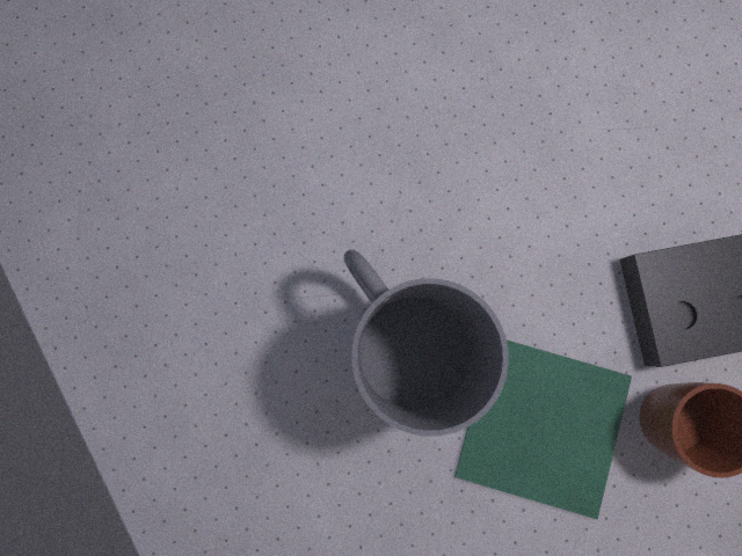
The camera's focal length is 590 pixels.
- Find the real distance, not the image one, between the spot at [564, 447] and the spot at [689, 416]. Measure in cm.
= 9.1
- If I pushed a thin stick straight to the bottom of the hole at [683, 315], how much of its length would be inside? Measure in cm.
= 0.5
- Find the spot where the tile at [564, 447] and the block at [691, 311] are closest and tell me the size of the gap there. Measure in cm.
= 1.3
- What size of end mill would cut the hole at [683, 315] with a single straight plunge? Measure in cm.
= 1.9
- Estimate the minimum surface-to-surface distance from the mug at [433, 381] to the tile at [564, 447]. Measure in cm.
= 0.8
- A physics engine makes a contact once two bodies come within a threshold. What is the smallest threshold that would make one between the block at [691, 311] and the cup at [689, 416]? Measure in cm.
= 1.3
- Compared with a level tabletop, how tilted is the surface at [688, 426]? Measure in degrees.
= 0
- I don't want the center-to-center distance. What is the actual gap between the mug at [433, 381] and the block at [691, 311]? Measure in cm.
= 11.7
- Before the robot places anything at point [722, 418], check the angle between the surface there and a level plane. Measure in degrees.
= 84
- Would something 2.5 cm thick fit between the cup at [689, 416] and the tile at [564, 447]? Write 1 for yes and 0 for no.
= 0
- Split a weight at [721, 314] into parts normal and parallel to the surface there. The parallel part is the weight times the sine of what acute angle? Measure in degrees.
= 0
